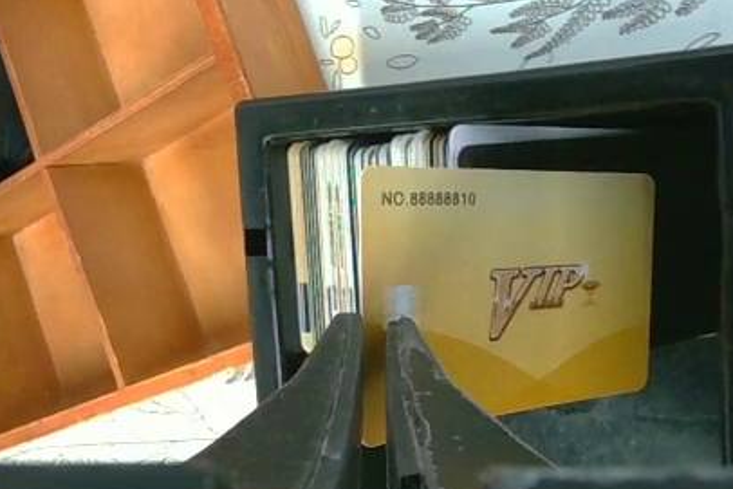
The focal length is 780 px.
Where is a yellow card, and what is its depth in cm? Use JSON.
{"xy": [508, 253], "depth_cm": 15.3}
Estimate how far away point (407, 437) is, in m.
0.089
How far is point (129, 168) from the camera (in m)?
0.297
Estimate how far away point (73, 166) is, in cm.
27.5
